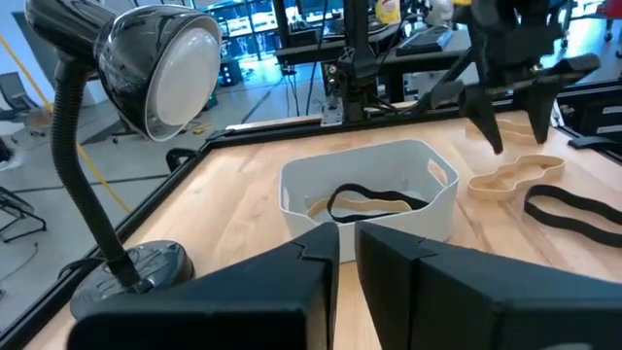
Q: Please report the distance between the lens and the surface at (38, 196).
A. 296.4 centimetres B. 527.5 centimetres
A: A. 296.4 centimetres
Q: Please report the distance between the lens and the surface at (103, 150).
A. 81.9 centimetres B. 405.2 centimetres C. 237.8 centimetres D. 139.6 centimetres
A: B. 405.2 centimetres
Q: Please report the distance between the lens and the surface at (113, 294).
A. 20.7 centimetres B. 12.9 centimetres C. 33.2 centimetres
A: C. 33.2 centimetres
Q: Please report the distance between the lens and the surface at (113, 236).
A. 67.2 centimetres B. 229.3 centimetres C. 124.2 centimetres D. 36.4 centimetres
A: D. 36.4 centimetres
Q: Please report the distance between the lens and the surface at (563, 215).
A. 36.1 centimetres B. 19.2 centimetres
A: A. 36.1 centimetres
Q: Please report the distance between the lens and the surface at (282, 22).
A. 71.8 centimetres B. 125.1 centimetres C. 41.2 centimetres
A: B. 125.1 centimetres
